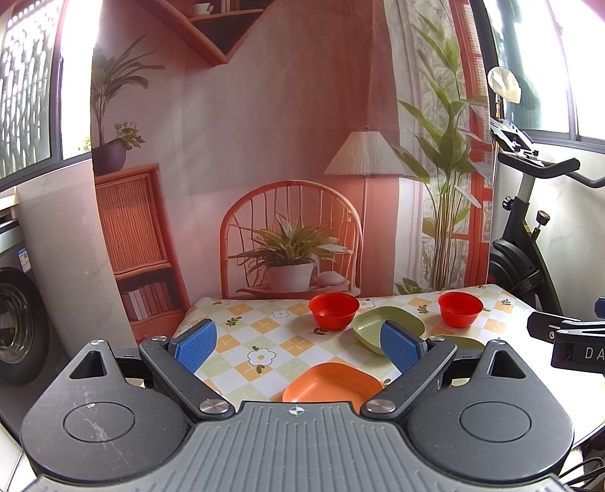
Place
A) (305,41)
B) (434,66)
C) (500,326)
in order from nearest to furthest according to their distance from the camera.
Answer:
1. (500,326)
2. (305,41)
3. (434,66)

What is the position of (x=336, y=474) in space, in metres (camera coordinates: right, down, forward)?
(0.007, 0.039, 0.039)

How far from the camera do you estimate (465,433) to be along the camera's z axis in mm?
44

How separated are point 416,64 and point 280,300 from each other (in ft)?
2.73

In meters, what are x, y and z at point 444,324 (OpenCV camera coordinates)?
(0.364, 0.166, 0.612)

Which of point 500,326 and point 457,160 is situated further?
point 457,160

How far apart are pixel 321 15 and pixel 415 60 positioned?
0.31 m

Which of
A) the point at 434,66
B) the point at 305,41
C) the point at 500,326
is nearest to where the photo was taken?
the point at 500,326

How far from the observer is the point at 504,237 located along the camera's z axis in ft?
2.94

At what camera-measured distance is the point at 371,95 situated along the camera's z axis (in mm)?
678

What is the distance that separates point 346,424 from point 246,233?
752 millimetres

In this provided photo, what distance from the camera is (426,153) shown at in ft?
2.50

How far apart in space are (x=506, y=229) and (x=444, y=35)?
2.475 ft

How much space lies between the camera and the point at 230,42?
0.57m

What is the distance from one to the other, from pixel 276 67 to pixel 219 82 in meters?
0.15

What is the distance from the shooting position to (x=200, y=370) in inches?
20.63

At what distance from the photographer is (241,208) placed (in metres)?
0.75

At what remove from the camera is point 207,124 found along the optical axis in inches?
25.55

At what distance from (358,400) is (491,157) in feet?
2.94

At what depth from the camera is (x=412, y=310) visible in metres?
0.69

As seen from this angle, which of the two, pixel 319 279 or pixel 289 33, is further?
pixel 319 279

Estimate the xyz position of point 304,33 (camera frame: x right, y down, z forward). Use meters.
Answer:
(0.022, -0.600, 0.591)

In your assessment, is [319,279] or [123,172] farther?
[319,279]
